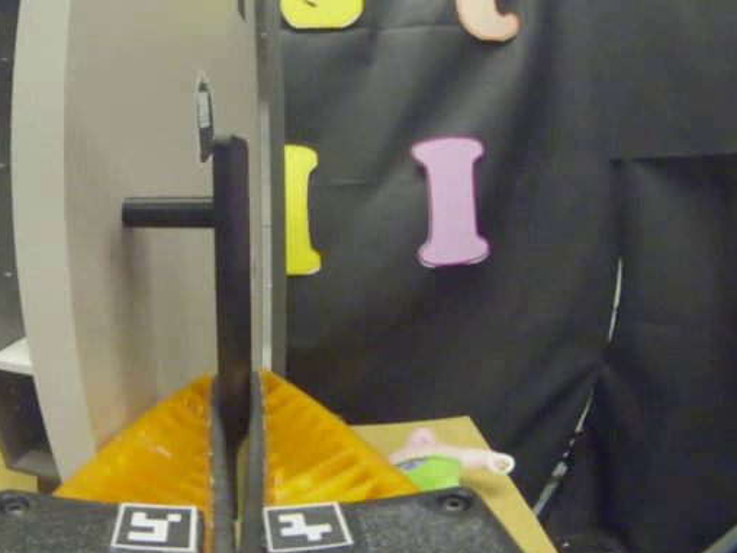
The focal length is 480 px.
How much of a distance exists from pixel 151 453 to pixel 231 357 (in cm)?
3.6

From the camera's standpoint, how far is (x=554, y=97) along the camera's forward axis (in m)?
0.885

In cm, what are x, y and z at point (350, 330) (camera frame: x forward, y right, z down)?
(98.6, -3.4, 12.8)

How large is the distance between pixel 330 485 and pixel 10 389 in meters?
0.559

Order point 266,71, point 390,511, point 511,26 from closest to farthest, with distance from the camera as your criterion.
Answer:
point 390,511 < point 266,71 < point 511,26

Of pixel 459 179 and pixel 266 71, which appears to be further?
pixel 459 179

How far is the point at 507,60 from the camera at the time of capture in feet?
2.838

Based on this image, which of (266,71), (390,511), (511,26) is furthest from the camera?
(511,26)

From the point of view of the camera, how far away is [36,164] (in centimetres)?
8.2

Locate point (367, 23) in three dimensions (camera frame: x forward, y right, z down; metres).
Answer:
(0.850, 0.030, -0.587)

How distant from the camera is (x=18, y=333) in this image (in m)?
0.456

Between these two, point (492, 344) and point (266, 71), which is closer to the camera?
point (266, 71)

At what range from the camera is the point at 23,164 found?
0.082 m

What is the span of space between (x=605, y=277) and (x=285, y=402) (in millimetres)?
1030

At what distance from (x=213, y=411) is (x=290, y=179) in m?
0.852

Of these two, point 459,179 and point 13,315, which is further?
point 459,179

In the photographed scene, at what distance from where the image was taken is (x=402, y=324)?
989 mm

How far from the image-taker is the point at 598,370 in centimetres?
104.8

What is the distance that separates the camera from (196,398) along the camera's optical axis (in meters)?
0.123

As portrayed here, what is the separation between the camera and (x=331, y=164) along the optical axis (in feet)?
3.003

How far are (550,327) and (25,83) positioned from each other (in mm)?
1071

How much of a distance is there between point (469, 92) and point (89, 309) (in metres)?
0.937

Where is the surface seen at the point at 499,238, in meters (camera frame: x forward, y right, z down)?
(0.951, 0.277, -0.078)
